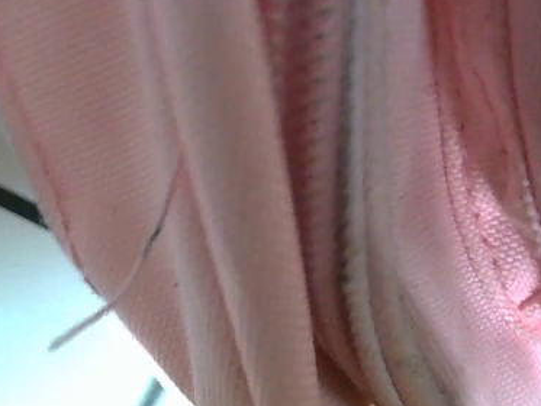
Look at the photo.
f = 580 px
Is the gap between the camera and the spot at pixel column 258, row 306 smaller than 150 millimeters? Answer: Yes.
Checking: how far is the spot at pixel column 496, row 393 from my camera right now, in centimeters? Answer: 7.3 centimeters.
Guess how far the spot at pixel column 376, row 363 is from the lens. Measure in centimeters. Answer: 6.4 centimeters.
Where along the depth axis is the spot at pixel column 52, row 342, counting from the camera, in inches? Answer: 5.0 inches.
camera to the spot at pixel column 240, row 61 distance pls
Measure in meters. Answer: 0.056 meters.
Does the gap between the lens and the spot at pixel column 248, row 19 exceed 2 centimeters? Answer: Yes.
